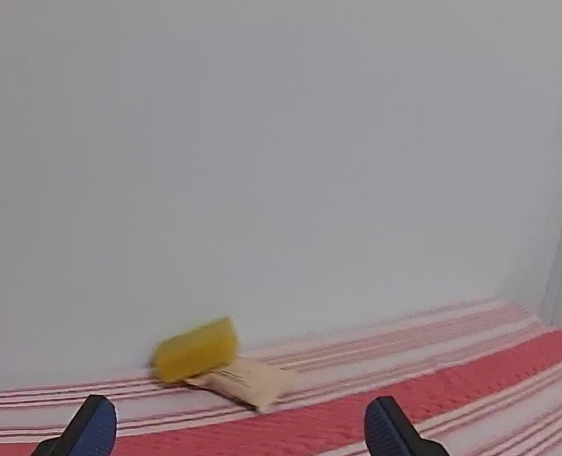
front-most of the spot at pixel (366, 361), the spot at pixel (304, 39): spot at pixel (304, 39)
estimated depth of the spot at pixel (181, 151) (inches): 10.5
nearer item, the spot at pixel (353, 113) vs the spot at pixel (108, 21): spot at pixel (108, 21)
